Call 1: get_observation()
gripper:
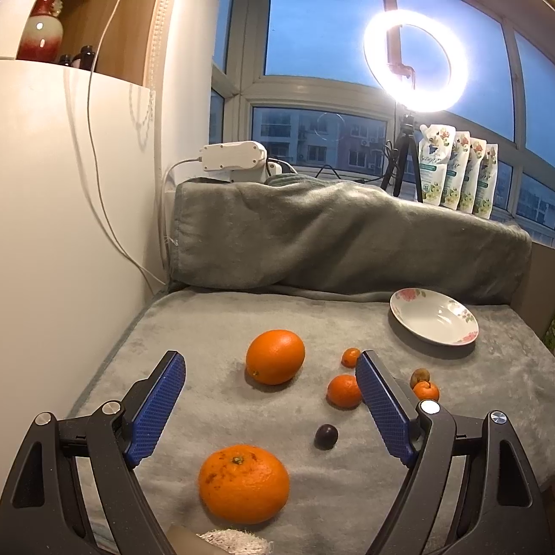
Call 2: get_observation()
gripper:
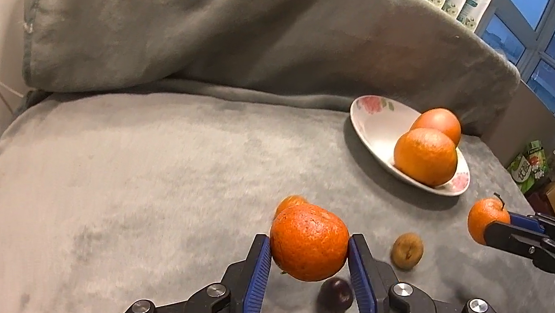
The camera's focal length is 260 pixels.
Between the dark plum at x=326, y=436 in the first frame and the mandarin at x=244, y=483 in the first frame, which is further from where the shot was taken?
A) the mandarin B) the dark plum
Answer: B) the dark plum
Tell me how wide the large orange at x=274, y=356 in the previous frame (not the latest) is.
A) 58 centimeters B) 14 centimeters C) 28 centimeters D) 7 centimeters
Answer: D) 7 centimeters
